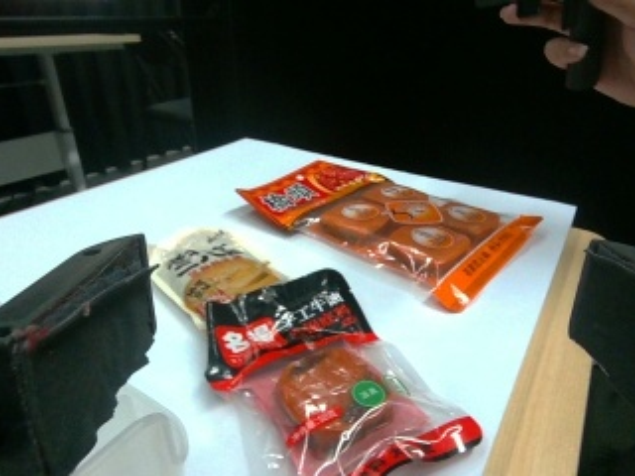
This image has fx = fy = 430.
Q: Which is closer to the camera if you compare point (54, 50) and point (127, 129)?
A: point (54, 50)
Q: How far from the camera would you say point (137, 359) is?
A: 8.9 cm
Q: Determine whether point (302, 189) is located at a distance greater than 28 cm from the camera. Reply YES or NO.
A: YES
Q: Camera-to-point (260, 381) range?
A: 24.3 cm
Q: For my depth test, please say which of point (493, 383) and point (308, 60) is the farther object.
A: point (308, 60)
